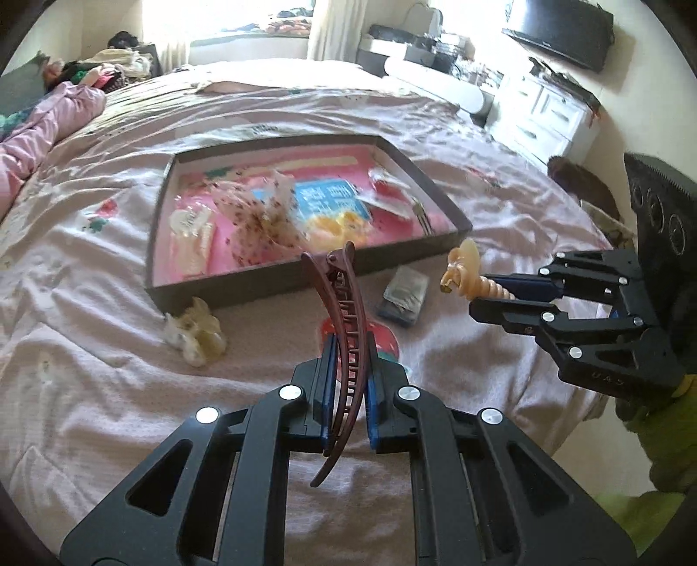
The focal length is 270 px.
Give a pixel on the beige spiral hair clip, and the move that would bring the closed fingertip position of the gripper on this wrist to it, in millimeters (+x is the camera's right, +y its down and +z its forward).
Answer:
[468,276], offset (69, -36, 13)

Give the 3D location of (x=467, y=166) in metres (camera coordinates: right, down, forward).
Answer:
(0.217, -0.202, 0.424)

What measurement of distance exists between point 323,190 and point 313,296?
150 millimetres

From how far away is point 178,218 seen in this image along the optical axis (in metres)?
0.192

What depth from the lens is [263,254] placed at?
0.212m

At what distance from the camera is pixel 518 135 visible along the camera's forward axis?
107.6cm

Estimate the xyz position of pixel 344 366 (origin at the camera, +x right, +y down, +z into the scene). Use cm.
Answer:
(-0.1, 3.2, 9.2)

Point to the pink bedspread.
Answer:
[109, 348]

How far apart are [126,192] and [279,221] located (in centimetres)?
23.8

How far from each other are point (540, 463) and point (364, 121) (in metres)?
0.575

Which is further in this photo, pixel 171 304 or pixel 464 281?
pixel 171 304

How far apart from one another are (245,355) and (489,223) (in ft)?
1.063

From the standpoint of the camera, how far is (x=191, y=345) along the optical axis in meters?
0.147

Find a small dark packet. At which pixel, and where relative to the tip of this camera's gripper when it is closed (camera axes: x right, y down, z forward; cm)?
(402,296), offset (4.2, -2.1, 7.3)

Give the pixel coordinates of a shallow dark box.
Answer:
(453, 243)

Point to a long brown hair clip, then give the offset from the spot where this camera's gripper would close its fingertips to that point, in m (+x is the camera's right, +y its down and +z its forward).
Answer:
(362, 345), offset (0.005, -0.011, -0.037)

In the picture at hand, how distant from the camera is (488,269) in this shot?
26.0cm

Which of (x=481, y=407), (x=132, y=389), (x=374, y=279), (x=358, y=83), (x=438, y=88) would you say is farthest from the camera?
(x=438, y=88)

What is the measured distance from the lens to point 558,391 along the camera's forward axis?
6.91 inches

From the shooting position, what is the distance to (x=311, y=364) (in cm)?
9.5

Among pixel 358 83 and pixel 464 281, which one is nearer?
pixel 464 281

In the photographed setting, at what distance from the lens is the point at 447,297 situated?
22.8 centimetres
